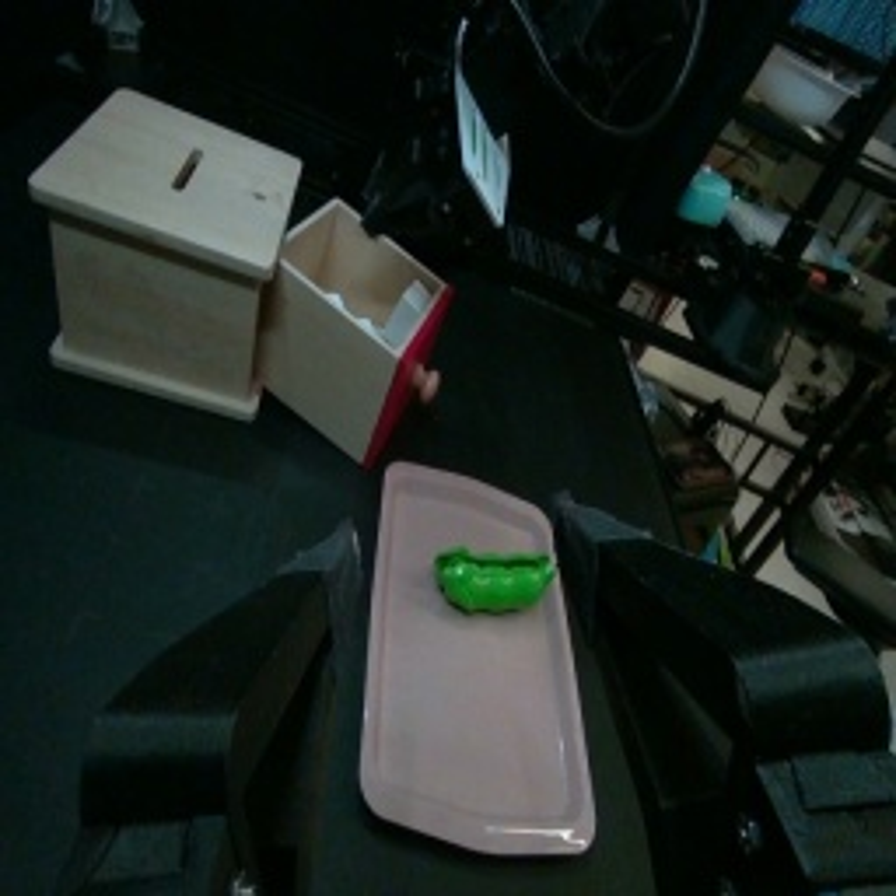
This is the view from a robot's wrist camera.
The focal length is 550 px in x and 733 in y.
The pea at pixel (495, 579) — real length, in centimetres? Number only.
8.5
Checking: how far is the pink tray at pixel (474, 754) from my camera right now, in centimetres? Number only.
34.7
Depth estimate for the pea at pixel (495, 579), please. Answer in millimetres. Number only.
391
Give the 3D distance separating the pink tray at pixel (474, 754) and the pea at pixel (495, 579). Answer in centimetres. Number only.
8.9
